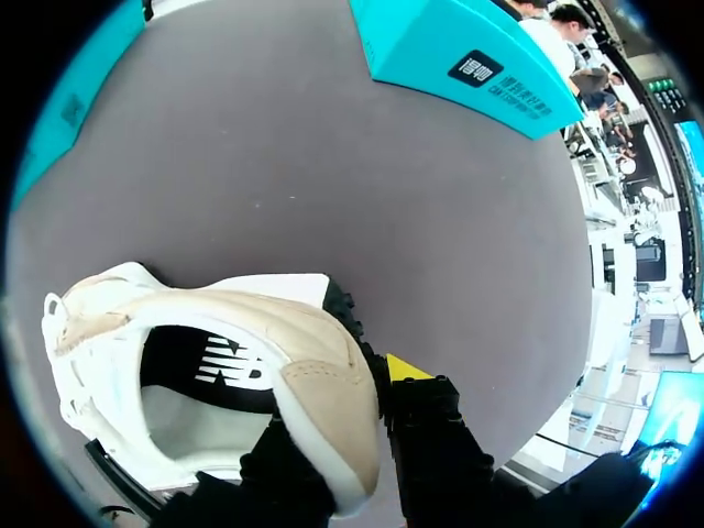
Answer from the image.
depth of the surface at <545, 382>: 32 centimetres.
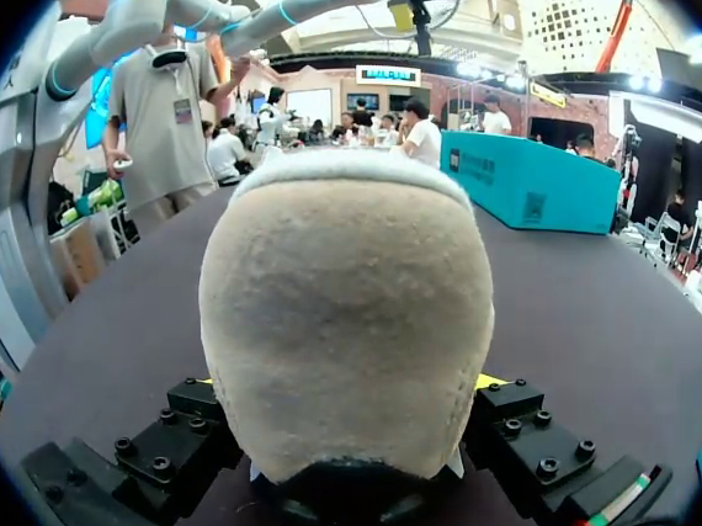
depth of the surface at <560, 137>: 358 centimetres.
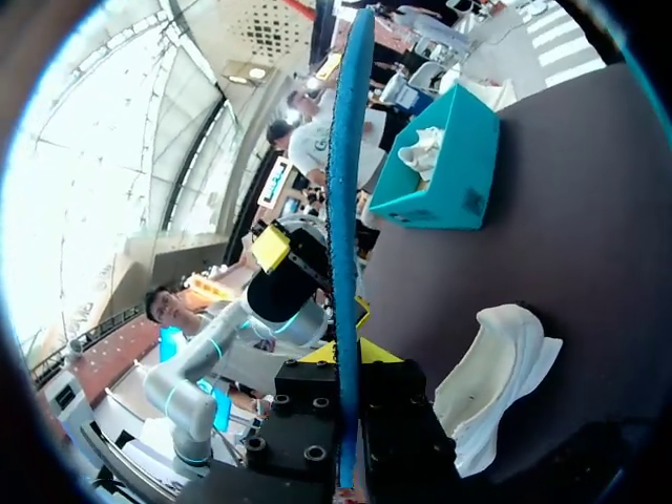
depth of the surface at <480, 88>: 87 centimetres.
